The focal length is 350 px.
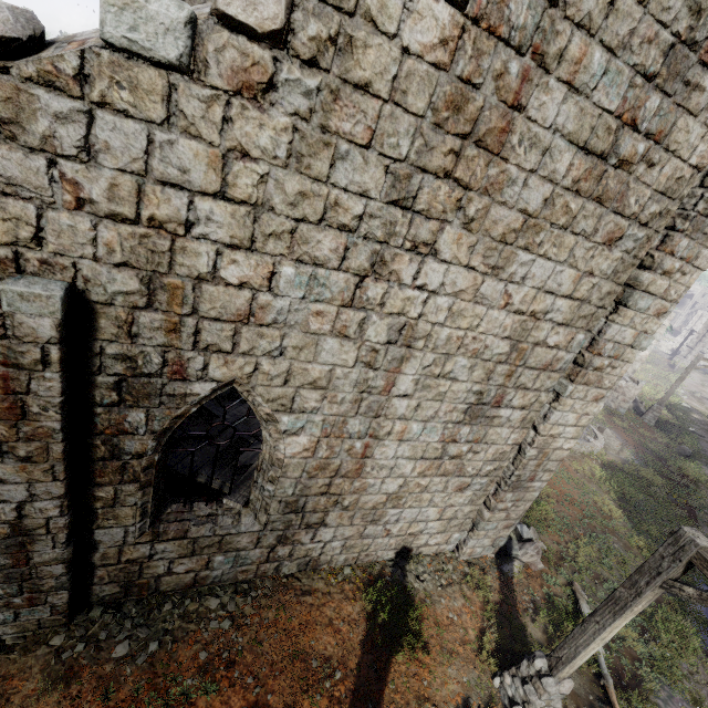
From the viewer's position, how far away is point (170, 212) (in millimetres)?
3701

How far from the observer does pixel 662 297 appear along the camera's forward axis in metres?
6.43

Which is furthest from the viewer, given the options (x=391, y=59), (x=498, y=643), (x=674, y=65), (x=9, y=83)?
(x=498, y=643)

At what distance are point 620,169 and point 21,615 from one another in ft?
36.6

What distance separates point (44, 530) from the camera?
4.79m

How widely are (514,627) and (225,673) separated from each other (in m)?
6.01

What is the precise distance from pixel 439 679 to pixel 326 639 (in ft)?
7.37

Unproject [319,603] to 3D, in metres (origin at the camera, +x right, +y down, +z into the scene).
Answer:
(-0.72, 5.14, 7.29)

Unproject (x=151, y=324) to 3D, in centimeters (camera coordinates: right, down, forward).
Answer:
(-242, -35, 422)

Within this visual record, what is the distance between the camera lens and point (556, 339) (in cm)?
660

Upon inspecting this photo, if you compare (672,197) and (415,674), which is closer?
(672,197)

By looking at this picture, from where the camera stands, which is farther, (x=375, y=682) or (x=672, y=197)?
(x=375, y=682)

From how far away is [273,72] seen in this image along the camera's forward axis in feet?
11.1

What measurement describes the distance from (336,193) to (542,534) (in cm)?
1146

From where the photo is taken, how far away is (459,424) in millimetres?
6965

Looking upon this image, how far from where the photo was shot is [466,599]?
319 inches

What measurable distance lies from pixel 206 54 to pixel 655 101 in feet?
18.4

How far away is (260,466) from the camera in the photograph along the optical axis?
6363 mm

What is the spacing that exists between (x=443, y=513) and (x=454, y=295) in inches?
218

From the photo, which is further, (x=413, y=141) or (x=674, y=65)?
(x=674, y=65)

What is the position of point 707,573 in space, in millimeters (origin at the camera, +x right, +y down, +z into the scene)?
(4532, 2816, 4539)

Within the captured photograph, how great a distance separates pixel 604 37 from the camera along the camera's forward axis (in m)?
4.12

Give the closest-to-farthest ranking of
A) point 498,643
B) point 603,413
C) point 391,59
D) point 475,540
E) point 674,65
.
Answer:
point 391,59, point 674,65, point 498,643, point 475,540, point 603,413
